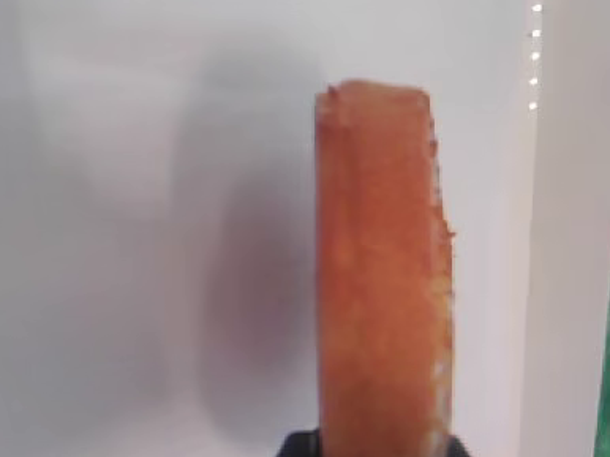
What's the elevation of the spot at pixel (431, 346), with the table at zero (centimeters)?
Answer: It's 8.6 cm up.
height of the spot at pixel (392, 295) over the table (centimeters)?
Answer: Its height is 8.1 cm.
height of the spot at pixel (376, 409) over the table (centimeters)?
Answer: It's 8.3 cm up.
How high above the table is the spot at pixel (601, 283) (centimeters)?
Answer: It's 2.0 cm up.
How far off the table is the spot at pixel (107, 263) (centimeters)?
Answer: Its height is 0.0 cm.
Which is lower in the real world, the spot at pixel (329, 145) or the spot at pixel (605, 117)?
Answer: The spot at pixel (605, 117) is lower.
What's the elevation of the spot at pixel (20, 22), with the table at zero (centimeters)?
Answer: It's 0.0 cm up.
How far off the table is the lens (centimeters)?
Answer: The camera is at 14.7 cm.
